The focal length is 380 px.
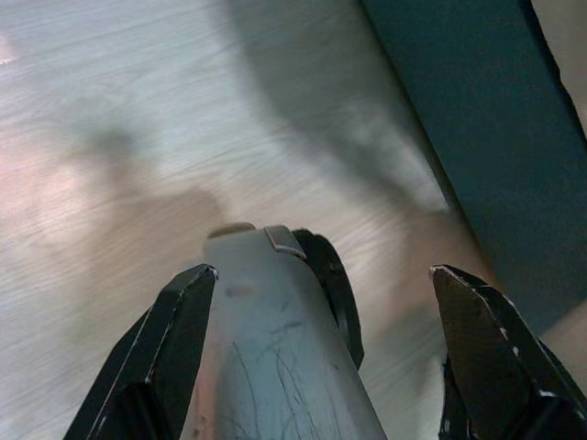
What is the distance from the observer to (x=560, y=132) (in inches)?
14.02

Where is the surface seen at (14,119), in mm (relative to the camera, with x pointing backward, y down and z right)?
(-435, -113, -328)

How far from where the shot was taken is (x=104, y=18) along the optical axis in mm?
472

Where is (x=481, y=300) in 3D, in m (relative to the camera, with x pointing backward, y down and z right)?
(-0.085, 0.019, 0.043)

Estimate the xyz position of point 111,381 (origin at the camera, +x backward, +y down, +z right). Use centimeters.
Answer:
(-6.7, 3.0, -3.3)

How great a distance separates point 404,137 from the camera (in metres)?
0.564

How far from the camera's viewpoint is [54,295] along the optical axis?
423mm

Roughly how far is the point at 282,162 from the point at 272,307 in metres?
0.372

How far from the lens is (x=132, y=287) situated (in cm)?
44.5

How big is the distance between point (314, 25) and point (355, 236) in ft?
1.018

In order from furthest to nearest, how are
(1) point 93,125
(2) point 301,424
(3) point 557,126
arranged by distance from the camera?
1. (1) point 93,125
2. (3) point 557,126
3. (2) point 301,424

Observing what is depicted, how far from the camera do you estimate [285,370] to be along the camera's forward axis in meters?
0.127

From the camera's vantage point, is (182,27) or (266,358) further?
(182,27)

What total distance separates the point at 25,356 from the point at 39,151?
23.1 cm

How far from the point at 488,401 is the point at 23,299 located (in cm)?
48.3

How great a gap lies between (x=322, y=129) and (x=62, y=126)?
0.327 m

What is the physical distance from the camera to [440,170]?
57.6 cm

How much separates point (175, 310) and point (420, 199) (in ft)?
1.709

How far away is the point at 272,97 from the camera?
0.515 m

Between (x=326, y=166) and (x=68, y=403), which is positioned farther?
(x=326, y=166)

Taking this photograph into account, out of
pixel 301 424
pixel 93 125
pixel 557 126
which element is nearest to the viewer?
pixel 301 424

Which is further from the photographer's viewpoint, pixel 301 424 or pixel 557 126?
pixel 557 126

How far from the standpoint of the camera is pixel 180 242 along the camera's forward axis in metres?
0.466
